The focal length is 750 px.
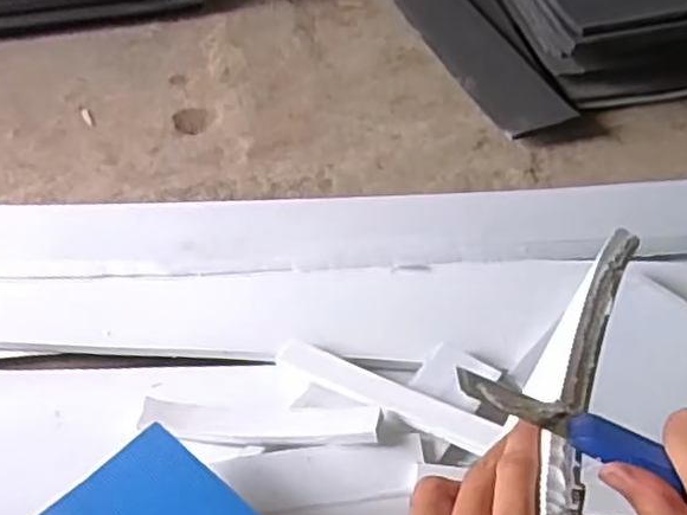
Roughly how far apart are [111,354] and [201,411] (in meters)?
0.166

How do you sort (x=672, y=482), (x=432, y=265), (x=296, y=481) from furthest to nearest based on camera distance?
1. (x=432, y=265)
2. (x=296, y=481)
3. (x=672, y=482)

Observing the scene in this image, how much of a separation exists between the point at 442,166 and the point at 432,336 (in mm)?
392

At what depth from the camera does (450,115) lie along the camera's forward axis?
4.243ft

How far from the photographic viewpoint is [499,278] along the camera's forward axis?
0.946 metres

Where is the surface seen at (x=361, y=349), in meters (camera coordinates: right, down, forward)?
(0.021, 0.109, 0.872)

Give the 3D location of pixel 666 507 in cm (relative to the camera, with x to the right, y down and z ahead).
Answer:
(11.2, 8.7, 26.2)

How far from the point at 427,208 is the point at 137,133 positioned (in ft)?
1.844

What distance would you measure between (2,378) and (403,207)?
589 mm

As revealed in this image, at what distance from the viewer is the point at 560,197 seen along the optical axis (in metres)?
1.090

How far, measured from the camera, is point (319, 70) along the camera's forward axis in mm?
1439

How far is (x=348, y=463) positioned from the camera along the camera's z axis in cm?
75.9

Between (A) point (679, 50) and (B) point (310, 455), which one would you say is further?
(A) point (679, 50)

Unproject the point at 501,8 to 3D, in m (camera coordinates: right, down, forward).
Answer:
(0.292, -0.461, 1.420)

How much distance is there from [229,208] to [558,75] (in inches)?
23.62

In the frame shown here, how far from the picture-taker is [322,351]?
2.856ft

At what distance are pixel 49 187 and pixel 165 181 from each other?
0.642 ft

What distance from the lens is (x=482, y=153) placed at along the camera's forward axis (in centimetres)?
120.0

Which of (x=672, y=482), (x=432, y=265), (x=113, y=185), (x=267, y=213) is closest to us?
(x=672, y=482)

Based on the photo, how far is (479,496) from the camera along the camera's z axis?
0.944ft

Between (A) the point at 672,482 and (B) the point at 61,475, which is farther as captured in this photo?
(B) the point at 61,475

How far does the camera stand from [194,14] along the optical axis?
1601 mm

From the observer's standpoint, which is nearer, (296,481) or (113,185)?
(296,481)
